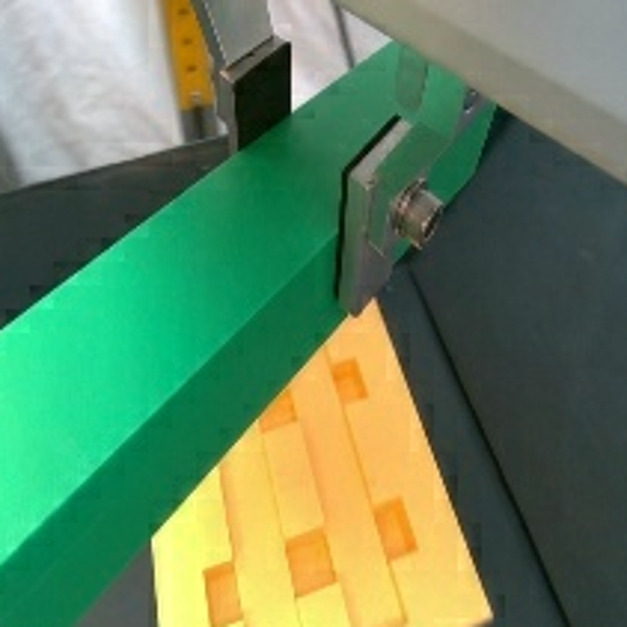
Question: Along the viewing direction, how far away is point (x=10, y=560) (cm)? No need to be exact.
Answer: 8 cm.

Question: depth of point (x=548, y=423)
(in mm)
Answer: 409 mm.

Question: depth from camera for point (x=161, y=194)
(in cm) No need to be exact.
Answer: 41 cm.

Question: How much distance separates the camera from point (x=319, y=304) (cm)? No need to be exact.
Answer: 14 cm.

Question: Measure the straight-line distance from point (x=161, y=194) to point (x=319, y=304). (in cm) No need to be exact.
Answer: 31 cm.

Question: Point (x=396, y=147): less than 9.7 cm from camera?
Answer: No.

